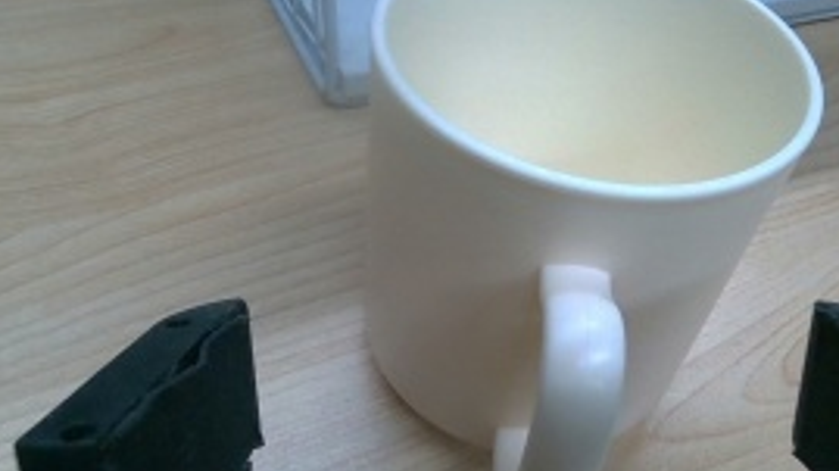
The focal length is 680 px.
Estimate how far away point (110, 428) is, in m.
0.066
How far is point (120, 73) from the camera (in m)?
0.246
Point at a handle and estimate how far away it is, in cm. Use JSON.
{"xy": [553, 453], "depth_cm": 9.9}
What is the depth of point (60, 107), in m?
0.232
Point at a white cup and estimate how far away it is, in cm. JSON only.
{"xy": [597, 88], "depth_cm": 16.9}
